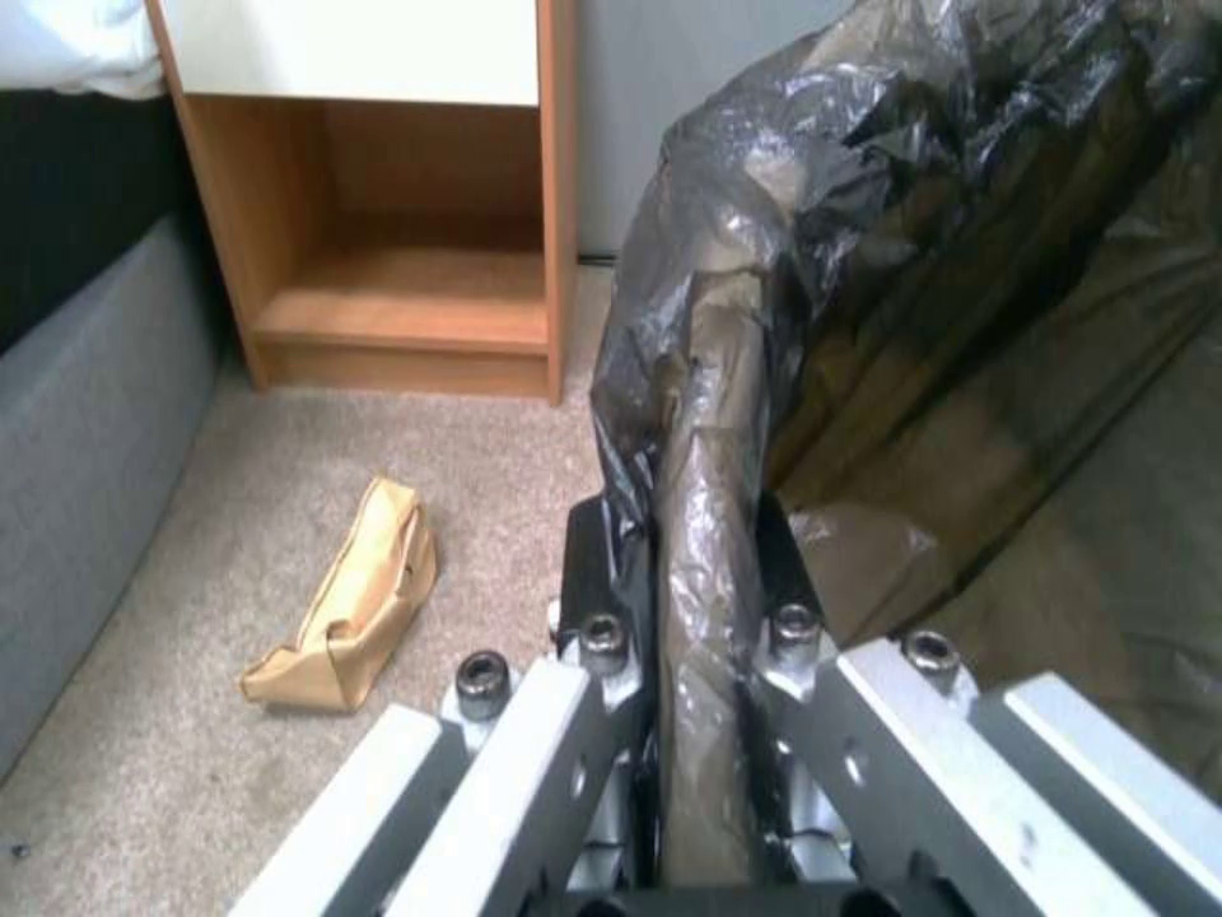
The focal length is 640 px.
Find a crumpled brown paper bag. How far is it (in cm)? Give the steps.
Position in the image: (351, 599)
Edges: (320, 587), (400, 641)
Apparent span = √((400 − 320)² + (641 − 587)²) = 97 px
Physical span ≈ 7.8 cm
Depth = focal length × physical span / apparent span = 640 × 7.8 / 97 = 51.5 cm
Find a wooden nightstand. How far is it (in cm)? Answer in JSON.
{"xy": [382, 255], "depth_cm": 88.6}
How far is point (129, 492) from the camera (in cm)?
58.4
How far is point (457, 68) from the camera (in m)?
0.579
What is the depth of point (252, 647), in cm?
54.4
